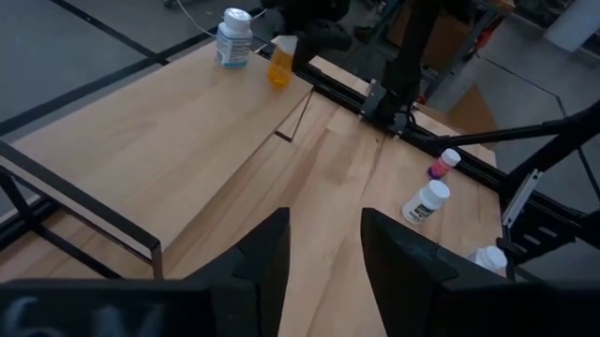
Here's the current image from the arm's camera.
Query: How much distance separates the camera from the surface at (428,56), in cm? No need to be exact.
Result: ~244 cm
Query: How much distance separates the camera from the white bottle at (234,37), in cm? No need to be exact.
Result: ~47 cm
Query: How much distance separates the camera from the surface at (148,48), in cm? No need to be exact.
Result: ~218 cm
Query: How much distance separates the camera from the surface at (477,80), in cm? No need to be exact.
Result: ~356 cm
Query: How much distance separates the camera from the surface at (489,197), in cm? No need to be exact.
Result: ~76 cm
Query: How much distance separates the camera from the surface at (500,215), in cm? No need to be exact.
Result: ~73 cm
